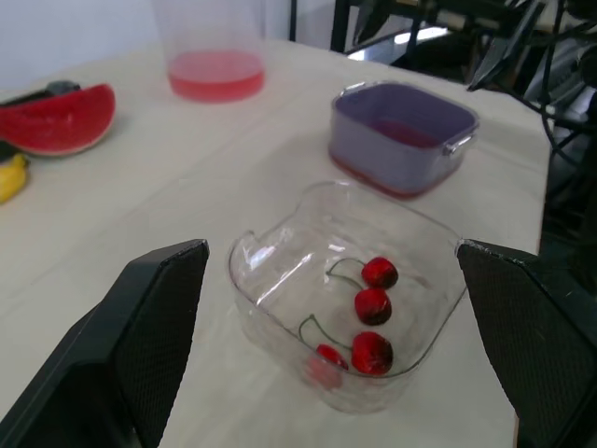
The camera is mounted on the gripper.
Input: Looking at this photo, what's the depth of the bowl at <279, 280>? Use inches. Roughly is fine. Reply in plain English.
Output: 13 inches, roughly.
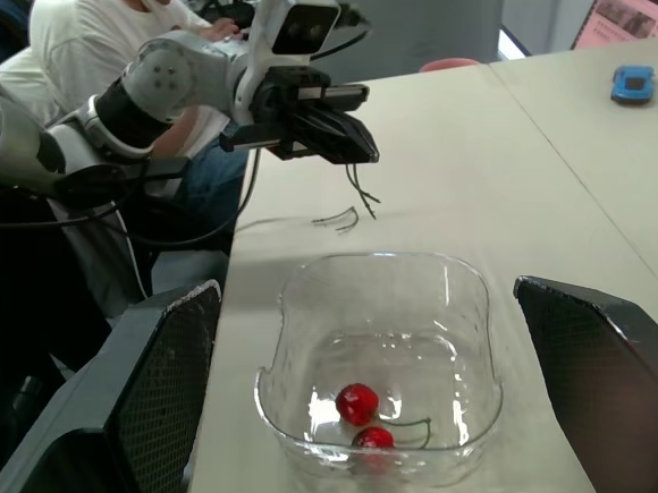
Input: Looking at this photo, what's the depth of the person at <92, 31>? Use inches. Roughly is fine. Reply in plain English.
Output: 34 inches, roughly.
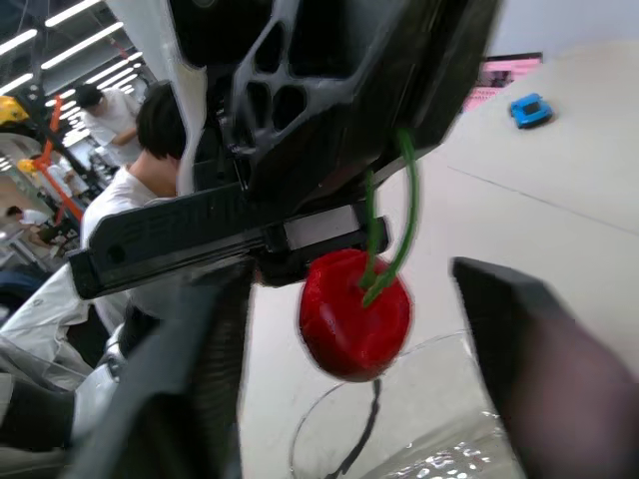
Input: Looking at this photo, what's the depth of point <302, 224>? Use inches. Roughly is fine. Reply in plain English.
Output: 4 inches, roughly.
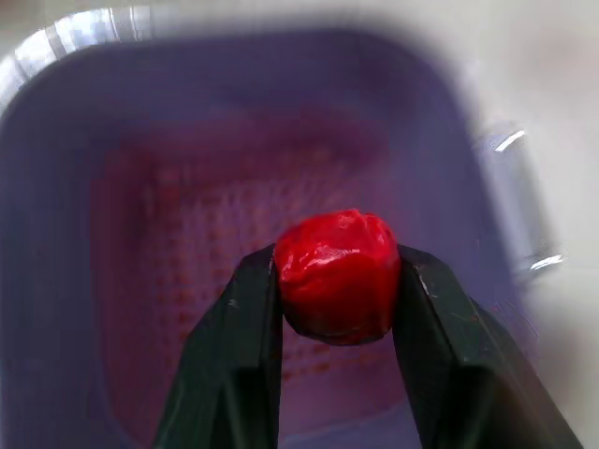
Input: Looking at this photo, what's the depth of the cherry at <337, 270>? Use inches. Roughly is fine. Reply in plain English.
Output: 3 inches, roughly.
